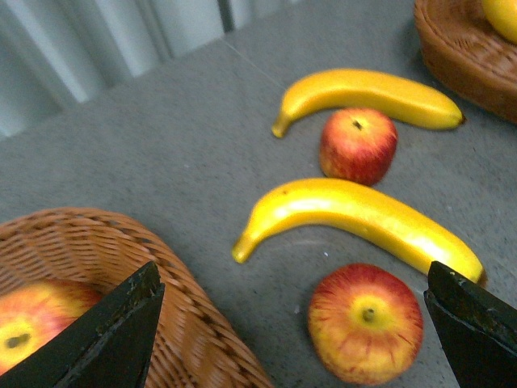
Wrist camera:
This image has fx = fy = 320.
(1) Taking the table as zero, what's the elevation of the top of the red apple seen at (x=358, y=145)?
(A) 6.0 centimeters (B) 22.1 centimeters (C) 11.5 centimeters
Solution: (A) 6.0 centimeters
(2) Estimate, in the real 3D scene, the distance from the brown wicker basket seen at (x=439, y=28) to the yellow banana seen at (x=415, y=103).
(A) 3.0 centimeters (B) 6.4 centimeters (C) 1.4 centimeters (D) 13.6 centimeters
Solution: (D) 13.6 centimeters
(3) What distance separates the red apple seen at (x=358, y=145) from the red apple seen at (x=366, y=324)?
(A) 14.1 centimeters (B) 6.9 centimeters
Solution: (A) 14.1 centimeters
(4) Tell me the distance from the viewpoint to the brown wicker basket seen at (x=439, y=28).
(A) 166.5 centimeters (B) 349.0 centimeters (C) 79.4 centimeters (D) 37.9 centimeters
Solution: (D) 37.9 centimeters
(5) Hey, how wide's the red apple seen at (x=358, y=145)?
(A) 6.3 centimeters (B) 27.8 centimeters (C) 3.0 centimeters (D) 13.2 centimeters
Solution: (A) 6.3 centimeters
